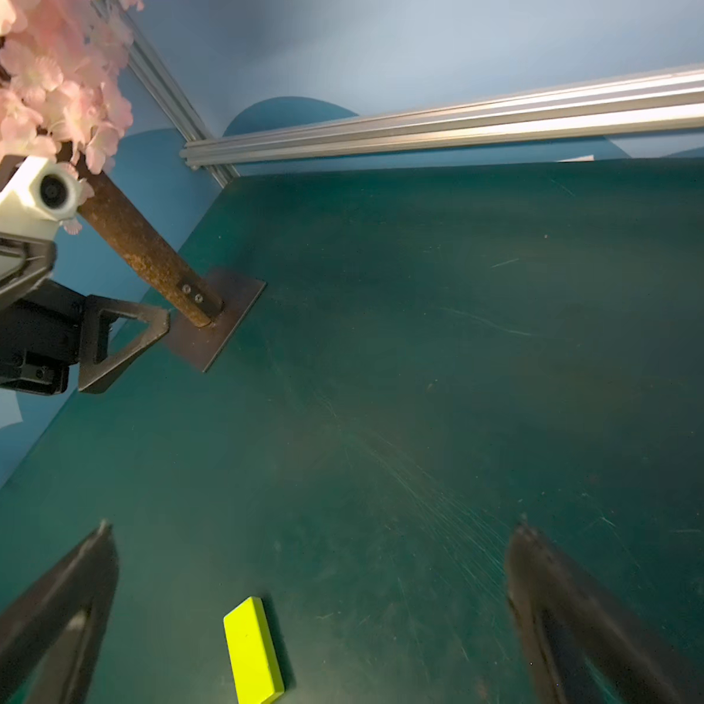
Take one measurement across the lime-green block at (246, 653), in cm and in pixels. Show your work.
Physical size ≈ 3.6 cm
Opposite edges: (230, 657), (274, 647)
Size in the image = sqrt((274 - 230)^2 + (657 - 647)^2) = 45 px
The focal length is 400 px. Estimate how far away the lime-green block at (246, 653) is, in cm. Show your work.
Distance = focal length * physical size / size in the image = 400 * 3.6 / 45 = 32.0 cm
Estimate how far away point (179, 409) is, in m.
0.508
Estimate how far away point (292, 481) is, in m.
0.371
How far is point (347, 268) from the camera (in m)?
0.494
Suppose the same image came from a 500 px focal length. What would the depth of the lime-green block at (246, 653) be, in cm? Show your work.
Distance = focal length * physical size / size in the image = 500 * 3.6 / 45 = 40.0 cm
